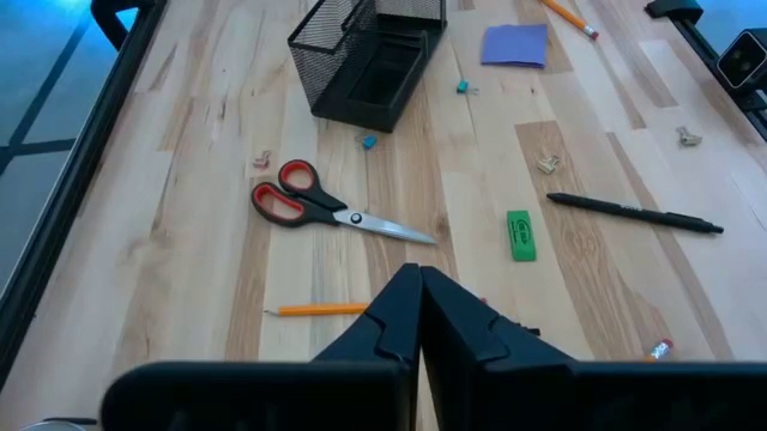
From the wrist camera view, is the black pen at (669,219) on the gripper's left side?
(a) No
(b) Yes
a
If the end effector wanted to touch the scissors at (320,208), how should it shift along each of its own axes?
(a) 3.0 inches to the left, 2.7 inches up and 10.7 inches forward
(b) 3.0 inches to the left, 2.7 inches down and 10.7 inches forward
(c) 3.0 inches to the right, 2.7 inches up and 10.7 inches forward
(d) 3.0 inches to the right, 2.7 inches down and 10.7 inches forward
b
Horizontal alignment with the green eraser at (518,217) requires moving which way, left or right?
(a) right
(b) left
a
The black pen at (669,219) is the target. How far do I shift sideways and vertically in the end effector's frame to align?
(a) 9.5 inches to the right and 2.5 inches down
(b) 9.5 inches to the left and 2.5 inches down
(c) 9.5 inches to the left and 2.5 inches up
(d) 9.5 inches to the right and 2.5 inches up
a
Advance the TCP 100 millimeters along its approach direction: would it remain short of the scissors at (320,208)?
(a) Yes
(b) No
a
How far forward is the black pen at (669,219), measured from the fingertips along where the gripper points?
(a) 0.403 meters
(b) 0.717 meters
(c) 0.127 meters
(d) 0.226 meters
d
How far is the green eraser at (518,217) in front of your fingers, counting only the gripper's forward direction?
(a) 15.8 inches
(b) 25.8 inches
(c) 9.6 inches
c
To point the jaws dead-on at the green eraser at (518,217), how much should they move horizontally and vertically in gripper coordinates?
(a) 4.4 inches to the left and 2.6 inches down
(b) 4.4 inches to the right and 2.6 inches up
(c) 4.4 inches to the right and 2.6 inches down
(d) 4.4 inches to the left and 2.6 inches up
c
